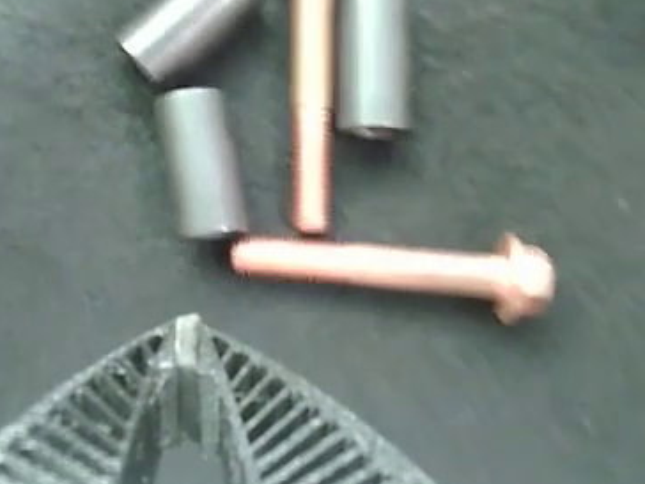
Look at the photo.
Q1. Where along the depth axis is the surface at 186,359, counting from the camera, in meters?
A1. 0.119

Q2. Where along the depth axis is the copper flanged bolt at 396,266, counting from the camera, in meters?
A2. 0.192

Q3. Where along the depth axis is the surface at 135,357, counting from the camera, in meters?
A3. 0.116

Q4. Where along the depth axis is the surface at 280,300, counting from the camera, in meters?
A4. 0.199

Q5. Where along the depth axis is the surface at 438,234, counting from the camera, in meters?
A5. 0.202

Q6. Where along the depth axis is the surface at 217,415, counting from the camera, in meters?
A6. 0.115

